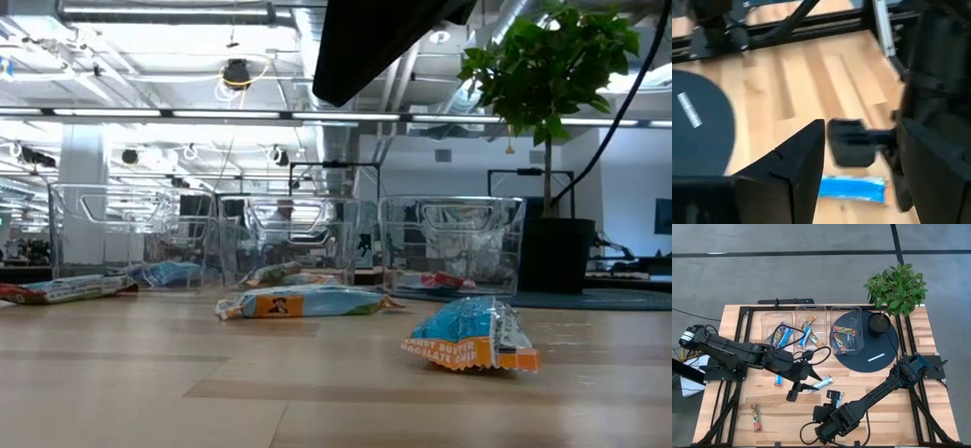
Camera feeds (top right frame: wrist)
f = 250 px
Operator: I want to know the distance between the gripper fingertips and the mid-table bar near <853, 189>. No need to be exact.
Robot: 11 inches
